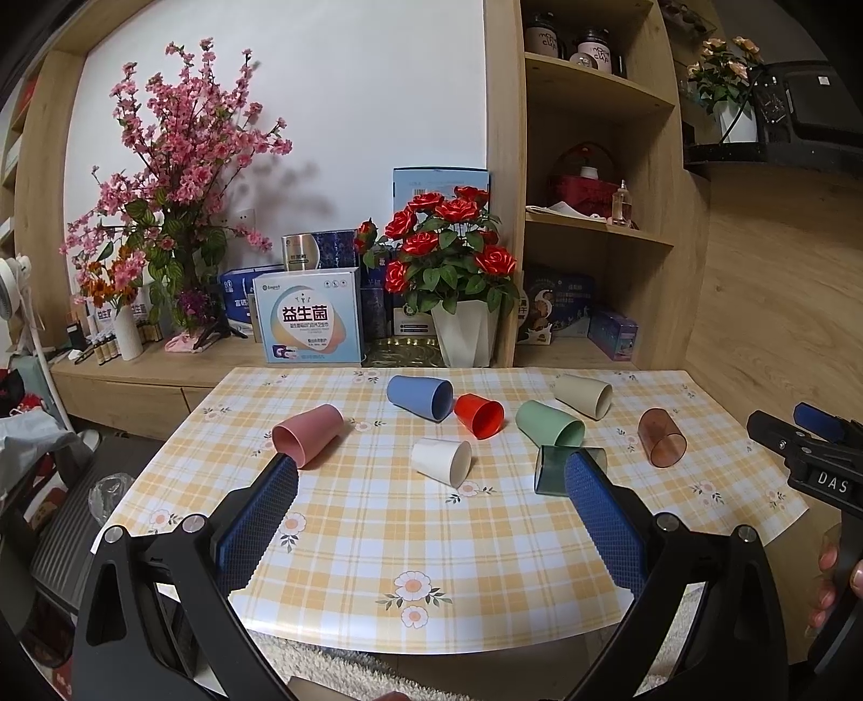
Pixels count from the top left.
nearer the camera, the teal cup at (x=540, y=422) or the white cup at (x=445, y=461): the white cup
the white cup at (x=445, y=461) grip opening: 0.055 m
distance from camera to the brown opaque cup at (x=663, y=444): 0.421 m
